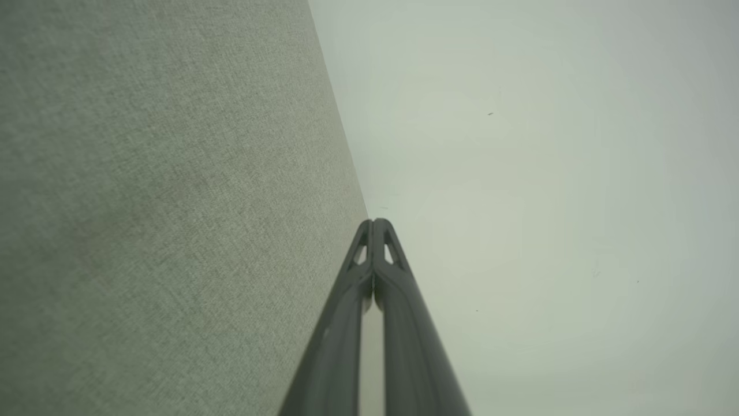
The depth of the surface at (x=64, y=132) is 10.4 cm.
